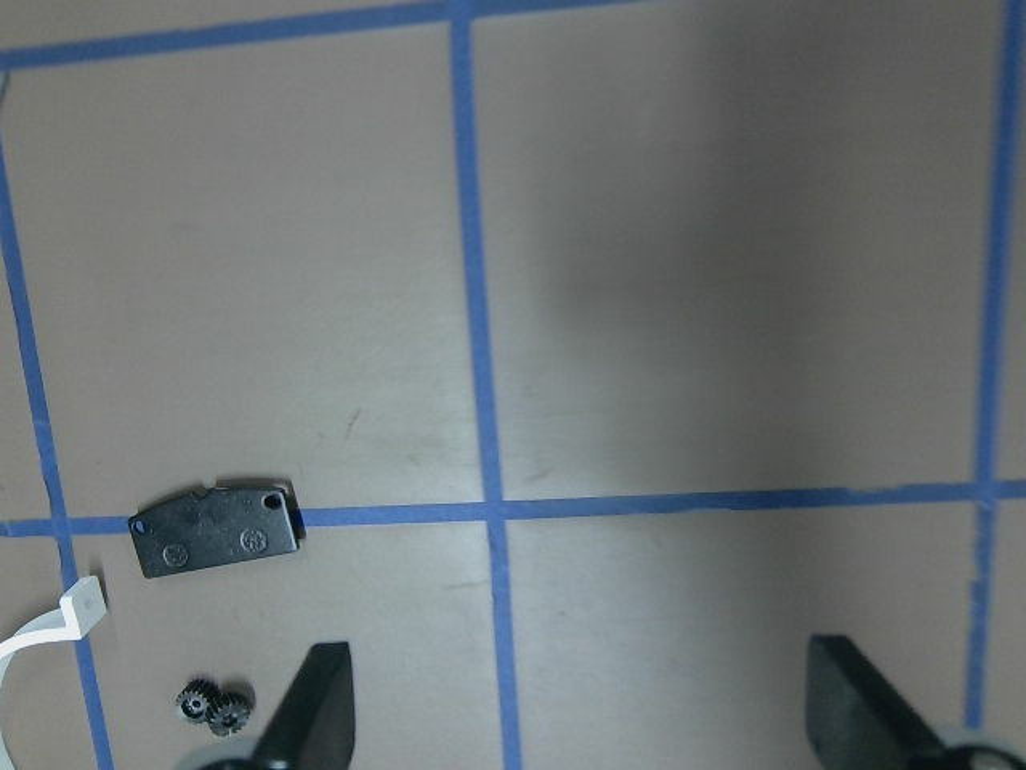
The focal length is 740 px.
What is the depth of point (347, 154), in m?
0.362
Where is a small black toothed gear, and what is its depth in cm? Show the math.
Pixel: (194, 701)
Endpoints: (185, 720), (207, 681)
Size in pixels = √((207 - 185)² + (720 - 681)²) = 45 px
Real size ≈ 2.5 cm
Distance = focal length × real size / size in pixels = 740 × 2.5 / 45 = 41.1 cm
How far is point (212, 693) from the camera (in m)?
0.418
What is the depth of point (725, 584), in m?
0.383
